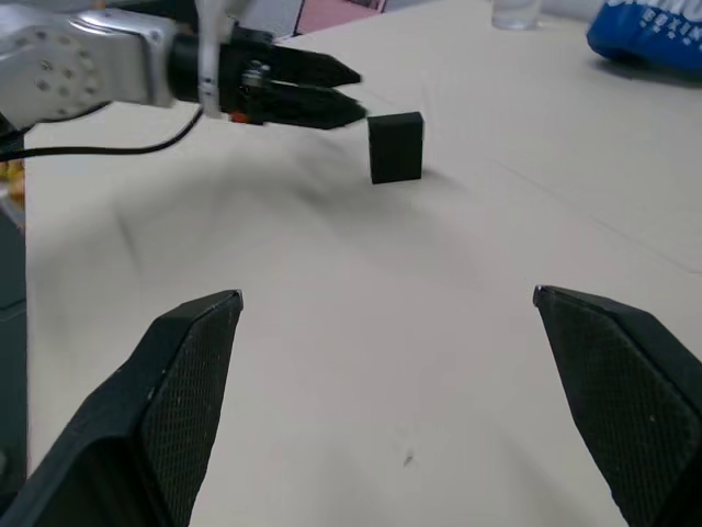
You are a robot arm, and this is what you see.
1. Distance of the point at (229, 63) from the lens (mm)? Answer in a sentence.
The camera sees the point at (229, 63) at a depth of 280 mm.
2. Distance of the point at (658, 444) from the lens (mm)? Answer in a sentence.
The camera sees the point at (658, 444) at a depth of 62 mm.
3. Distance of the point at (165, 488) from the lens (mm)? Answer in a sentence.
The camera sees the point at (165, 488) at a depth of 62 mm.
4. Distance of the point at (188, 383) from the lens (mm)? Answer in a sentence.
The camera sees the point at (188, 383) at a depth of 70 mm.
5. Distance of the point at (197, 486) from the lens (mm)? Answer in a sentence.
The camera sees the point at (197, 486) at a depth of 74 mm.
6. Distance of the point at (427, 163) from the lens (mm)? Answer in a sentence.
The camera sees the point at (427, 163) at a depth of 370 mm.
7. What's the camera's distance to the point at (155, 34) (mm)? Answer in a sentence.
The range from the camera to the point at (155, 34) is 278 mm.
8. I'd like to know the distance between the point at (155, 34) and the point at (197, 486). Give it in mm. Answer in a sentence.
Taking depth into account, the point at (155, 34) and the point at (197, 486) are 292 mm apart.
